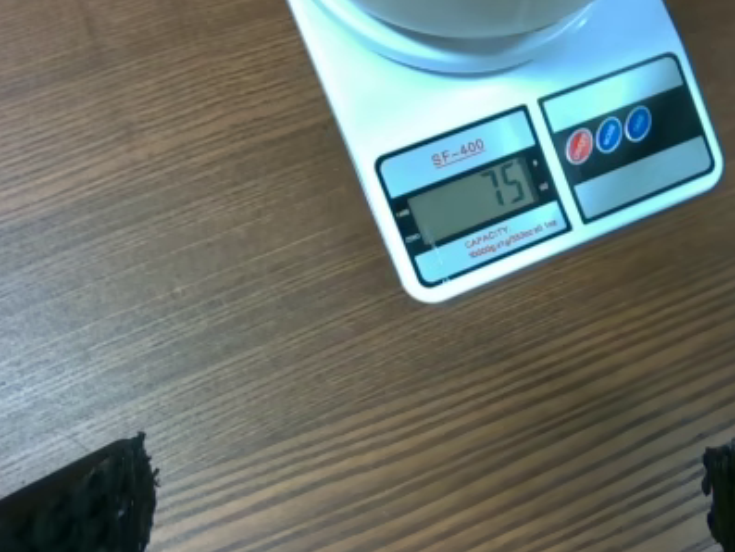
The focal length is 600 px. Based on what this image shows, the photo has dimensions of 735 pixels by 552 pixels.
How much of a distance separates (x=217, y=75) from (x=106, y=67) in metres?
0.04

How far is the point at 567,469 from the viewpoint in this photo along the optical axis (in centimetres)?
24.7

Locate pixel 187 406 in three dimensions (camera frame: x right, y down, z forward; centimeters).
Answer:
(-7.0, 5.1, 24.9)

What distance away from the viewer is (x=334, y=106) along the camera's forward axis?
240mm

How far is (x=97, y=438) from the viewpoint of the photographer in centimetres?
24.8

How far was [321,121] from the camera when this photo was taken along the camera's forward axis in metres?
0.26

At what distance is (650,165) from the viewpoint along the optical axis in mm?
242

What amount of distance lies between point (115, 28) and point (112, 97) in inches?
1.18

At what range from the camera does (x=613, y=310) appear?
0.25 metres

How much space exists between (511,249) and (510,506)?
10.7cm

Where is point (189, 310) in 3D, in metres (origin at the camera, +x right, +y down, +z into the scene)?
(-0.070, 0.014, 0.253)

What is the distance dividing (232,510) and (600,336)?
16.8 cm

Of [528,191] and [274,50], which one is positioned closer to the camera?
[528,191]

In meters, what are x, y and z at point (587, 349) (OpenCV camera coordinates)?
(0.096, 0.032, 0.252)

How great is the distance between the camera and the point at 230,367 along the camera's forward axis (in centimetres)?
25.1

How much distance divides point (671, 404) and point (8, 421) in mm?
269

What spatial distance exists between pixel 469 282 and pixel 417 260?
23 mm

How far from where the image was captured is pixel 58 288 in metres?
0.25

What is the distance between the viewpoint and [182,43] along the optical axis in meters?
0.26

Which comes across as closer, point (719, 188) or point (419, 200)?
point (419, 200)
